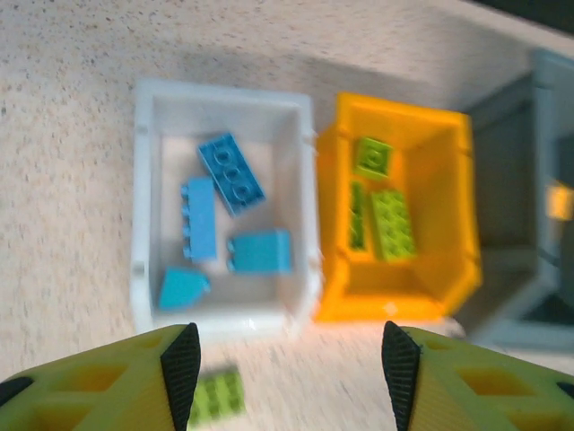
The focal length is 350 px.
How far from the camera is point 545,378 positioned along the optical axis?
0.062m

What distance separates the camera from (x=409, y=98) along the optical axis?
0.378 meters

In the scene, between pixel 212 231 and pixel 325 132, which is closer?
pixel 212 231

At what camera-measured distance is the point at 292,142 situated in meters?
0.266

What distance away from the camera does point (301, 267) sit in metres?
0.245

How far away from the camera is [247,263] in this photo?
0.276m

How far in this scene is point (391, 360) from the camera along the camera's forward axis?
0.292 feet

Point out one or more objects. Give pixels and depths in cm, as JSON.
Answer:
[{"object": "orange bin", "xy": [456, 224], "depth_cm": 28.9}, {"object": "white bin", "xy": [224, 94], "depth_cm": 24.0}]

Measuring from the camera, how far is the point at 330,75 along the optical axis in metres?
0.356

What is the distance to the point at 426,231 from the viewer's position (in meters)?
0.324

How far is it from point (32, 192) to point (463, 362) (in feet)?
1.012

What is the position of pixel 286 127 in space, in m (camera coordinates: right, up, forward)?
(0.000, 0.070, 0.277)

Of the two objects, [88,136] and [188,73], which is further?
[188,73]

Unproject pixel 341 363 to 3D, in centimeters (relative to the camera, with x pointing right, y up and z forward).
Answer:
(4.9, -13.3, 31.3)

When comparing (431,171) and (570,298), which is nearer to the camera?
(431,171)

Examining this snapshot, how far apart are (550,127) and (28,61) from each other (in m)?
0.418

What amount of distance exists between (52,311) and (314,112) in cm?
28.1

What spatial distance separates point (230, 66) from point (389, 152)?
0.171 metres
